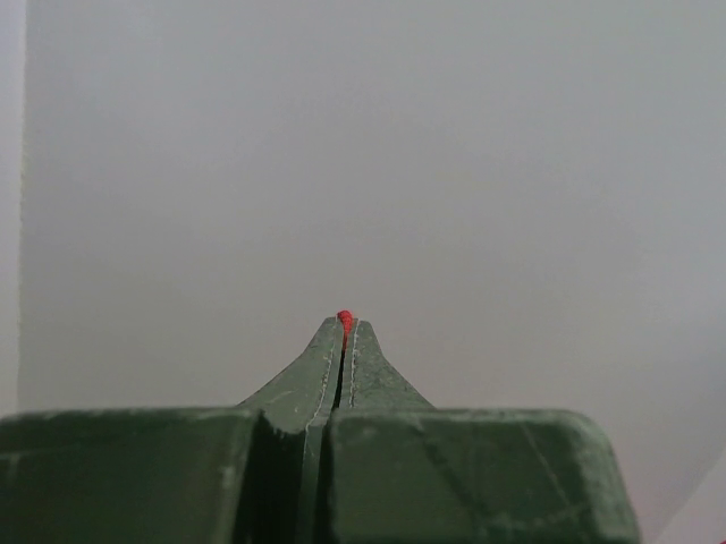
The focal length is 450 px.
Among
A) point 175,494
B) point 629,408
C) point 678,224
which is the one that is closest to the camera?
point 175,494

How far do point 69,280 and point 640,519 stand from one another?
1079 mm

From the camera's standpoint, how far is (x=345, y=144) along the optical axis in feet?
1.754

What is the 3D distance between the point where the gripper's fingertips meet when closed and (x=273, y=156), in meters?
0.428

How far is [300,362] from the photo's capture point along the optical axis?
101 mm

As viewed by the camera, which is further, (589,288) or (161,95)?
(589,288)

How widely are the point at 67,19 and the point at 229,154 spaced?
0.662 ft

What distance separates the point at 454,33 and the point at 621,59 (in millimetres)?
208

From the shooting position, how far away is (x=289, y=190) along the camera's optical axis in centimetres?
55.1

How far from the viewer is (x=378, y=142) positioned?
1.763 feet

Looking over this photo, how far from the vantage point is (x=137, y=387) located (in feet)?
2.110

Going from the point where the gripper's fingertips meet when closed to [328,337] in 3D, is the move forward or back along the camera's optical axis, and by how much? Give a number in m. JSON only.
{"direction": "back", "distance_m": 0.025}

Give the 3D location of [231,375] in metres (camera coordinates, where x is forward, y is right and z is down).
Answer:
(0.652, -0.197, 0.143)

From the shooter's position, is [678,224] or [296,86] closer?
[296,86]

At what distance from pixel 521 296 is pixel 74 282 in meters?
0.610

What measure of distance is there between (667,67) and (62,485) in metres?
0.688

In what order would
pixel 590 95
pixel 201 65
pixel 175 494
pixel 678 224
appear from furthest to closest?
pixel 678 224, pixel 590 95, pixel 201 65, pixel 175 494

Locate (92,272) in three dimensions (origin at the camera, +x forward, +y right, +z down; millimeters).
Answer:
(567, -353, -8)

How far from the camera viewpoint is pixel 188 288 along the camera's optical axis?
591 millimetres

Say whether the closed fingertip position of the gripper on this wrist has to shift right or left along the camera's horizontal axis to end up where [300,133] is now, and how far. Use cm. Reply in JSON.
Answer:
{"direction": "left", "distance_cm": 7.2}

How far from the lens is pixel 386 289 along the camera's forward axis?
624mm

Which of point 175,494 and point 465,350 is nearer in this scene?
point 175,494

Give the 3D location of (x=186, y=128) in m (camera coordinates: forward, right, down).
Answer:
(0.508, -0.207, -0.173)

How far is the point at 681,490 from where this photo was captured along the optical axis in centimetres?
83.9

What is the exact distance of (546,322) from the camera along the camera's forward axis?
669 mm

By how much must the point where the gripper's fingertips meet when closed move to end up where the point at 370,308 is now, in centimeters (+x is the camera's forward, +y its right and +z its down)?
(48.4, 1.2, 2.7)

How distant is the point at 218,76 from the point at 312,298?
0.297 m
